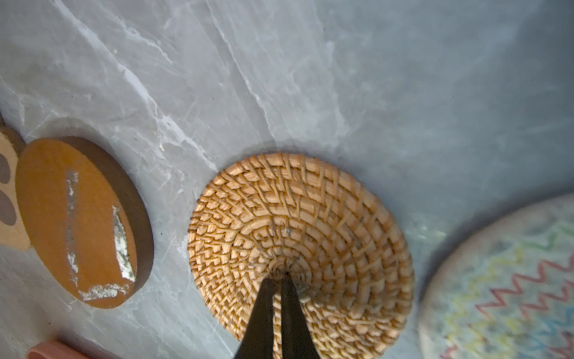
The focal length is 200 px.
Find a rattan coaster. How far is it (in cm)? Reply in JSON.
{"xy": [295, 217], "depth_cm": 8.6}
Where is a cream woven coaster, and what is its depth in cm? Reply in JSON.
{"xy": [512, 280], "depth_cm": 6.7}
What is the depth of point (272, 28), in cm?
7.8
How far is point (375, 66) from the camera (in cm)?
7.1
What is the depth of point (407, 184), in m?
0.08
